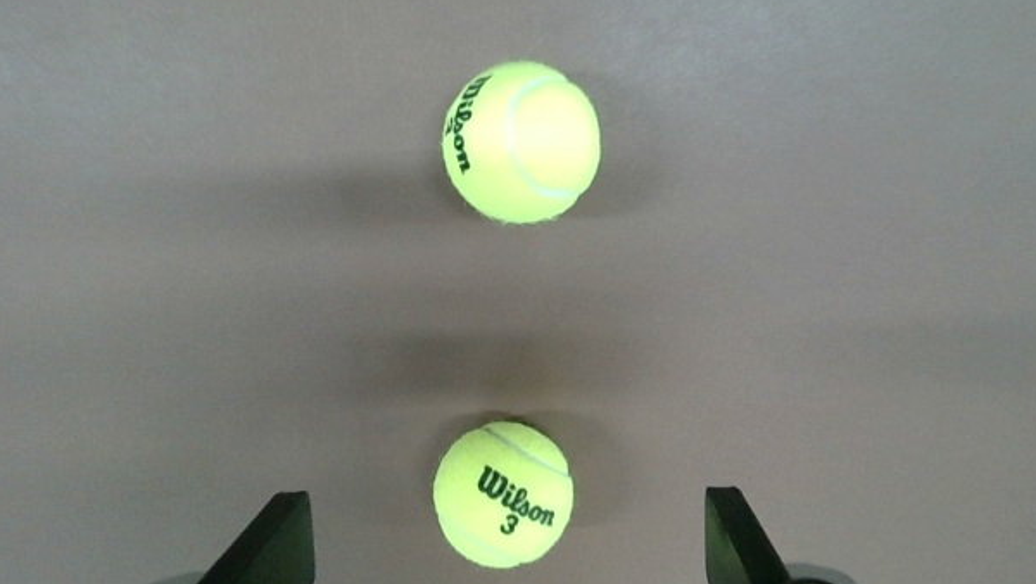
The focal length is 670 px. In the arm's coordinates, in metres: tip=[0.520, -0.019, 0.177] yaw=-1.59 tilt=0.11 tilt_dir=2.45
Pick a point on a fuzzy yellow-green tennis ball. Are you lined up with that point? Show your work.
Fuzzy yellow-green tennis ball: at (520, 139)
Spot straight below the gripper: (553, 302)
Error right in the image ≈ -0.009 m
Error up in the image ≈ 0.084 m
Image right, in the arm's axes = (cos(yaw), sin(yaw)) = (cos(-1.59), sin(-1.59)) = (-0.019, -1.000)
Image up, in the arm's axes = (-sin(yaw), cos(yaw)) = (1.000, -0.019)
Move = error right × image right + error up × image up = -0.009 × (-0.019, -1.000) + 0.084 × (1.000, -0.019) = (0.084, 0.007) m
Target = tip + move = (0.520, -0.019) + (0.084, 0.007) = (0.604, -0.012) m
Length of the move = √(0.084² + 0.007²) = 0.084 m
Lined up (within 0.02 m)? 0.084 ≥ 0.02, so no
